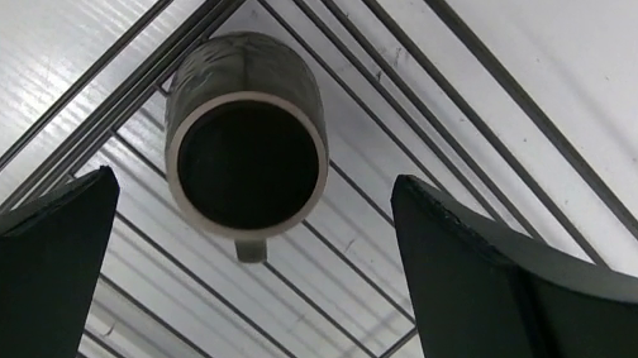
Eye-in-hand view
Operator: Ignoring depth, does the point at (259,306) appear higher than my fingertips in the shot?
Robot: No.
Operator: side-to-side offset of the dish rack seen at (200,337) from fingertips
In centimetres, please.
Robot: Left: 3.6 cm.
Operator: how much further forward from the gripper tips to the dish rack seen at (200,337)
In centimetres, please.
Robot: 0.5 cm.
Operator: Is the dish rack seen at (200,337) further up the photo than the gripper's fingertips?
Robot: No.
